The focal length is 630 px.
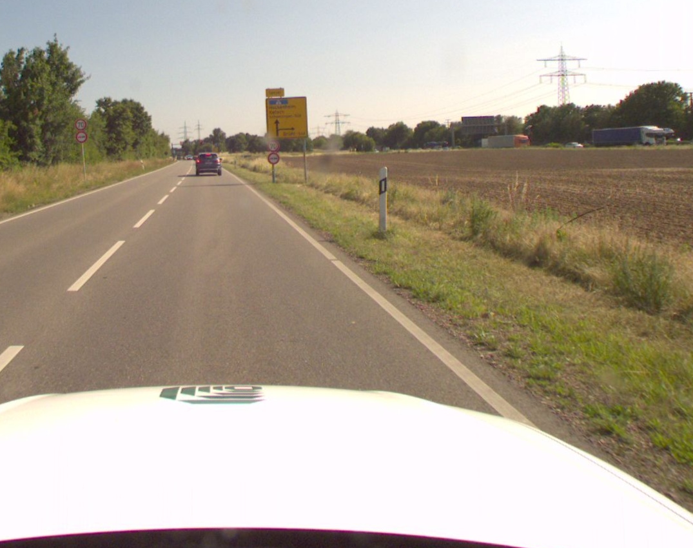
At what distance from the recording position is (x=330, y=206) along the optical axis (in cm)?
1707

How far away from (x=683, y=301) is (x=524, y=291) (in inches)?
52.5

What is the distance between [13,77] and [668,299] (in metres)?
34.1

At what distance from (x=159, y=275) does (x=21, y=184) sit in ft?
44.6

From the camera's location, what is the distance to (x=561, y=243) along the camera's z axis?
9231 mm

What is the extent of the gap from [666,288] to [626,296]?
352 millimetres

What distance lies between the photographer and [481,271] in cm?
812

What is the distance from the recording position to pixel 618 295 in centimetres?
730

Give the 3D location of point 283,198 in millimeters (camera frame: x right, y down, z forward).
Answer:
(-2105, -2359, 20259)

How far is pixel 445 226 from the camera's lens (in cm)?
1285

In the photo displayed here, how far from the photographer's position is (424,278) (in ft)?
25.2

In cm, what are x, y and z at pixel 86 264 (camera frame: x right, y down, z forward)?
(-359, -6, 822)

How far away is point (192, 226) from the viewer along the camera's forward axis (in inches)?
497

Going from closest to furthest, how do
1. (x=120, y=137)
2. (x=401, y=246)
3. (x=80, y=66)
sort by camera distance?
(x=401, y=246) < (x=80, y=66) < (x=120, y=137)

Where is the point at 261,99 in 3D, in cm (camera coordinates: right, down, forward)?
(-419, -837, 2993)

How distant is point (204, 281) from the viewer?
24.0ft

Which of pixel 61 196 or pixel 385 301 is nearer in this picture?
pixel 385 301

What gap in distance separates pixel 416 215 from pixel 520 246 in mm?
4801

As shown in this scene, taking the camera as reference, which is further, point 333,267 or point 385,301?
point 333,267

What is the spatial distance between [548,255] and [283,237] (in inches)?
166

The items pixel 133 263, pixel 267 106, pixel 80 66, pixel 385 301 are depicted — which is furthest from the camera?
pixel 80 66

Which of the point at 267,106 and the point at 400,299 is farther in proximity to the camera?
the point at 267,106

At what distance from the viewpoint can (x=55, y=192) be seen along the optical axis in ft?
76.1
